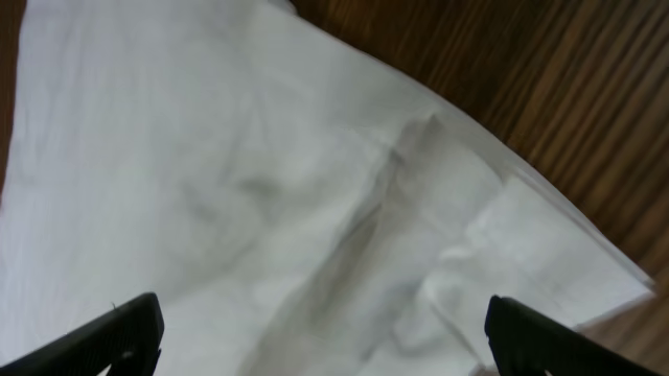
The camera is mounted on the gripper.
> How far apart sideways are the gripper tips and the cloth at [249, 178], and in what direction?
1.7 in to the left
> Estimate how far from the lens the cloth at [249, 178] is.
6.9 in
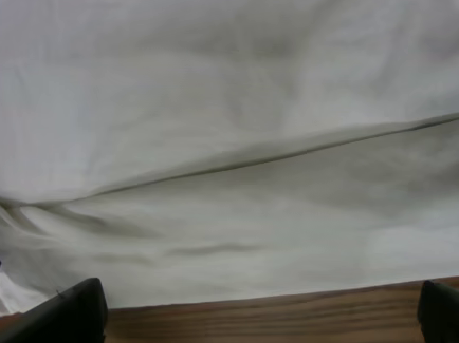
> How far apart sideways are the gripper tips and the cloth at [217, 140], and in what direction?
1.1 in to the left
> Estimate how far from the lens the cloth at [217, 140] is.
7.4 in
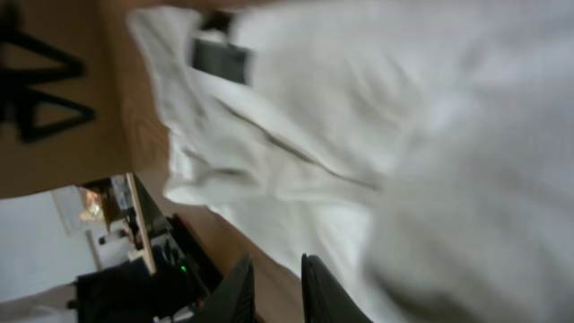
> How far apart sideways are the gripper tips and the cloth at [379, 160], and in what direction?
1.6 in to the right
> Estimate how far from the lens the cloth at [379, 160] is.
5.0 in
